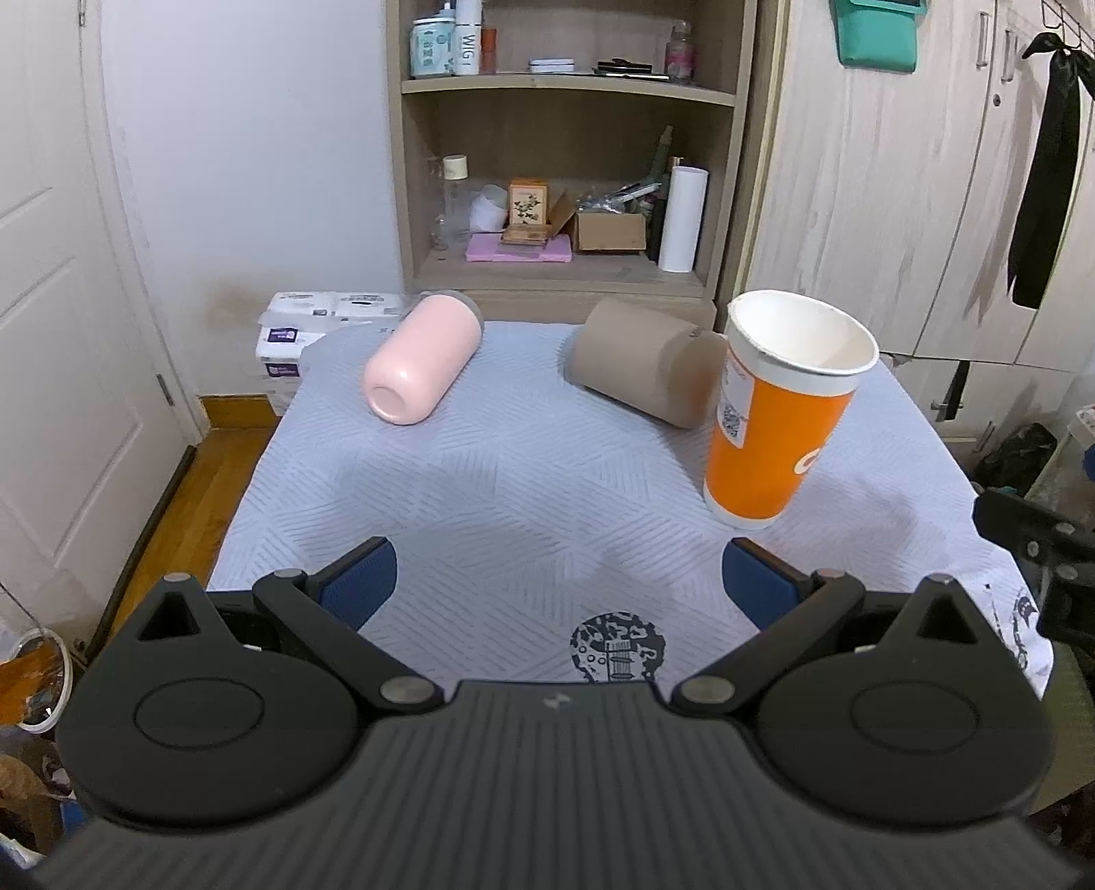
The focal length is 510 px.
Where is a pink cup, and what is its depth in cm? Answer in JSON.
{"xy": [408, 375], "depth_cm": 33.9}
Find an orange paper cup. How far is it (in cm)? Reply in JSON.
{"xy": [800, 344], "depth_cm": 27.3}
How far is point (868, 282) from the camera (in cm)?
67.0
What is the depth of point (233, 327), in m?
1.15
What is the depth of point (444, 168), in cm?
75.2
